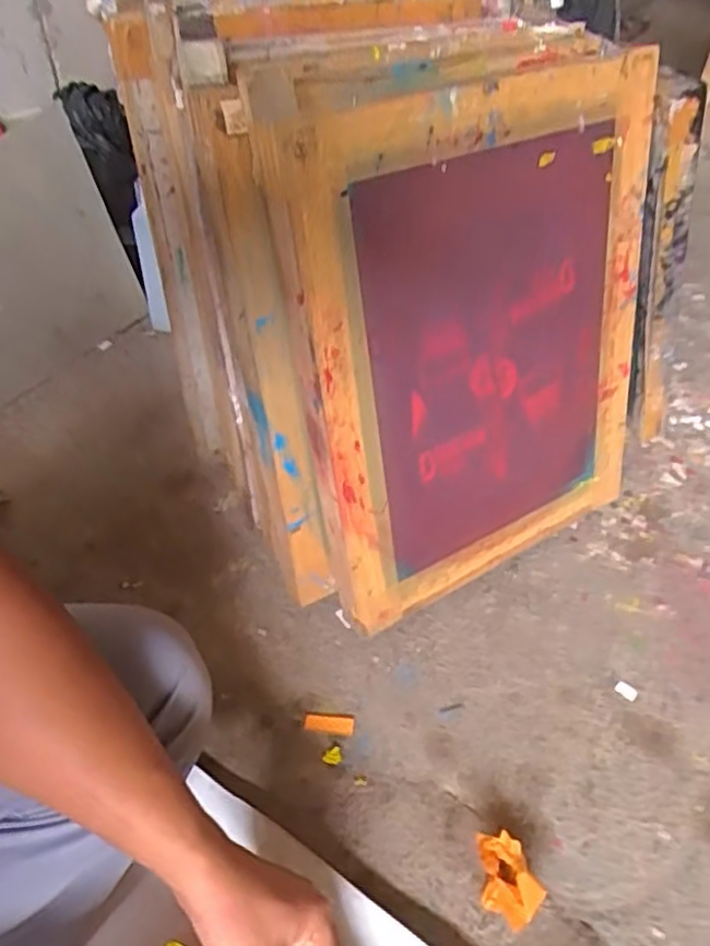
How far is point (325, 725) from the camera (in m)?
0.658
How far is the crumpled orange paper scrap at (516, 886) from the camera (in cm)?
56.5
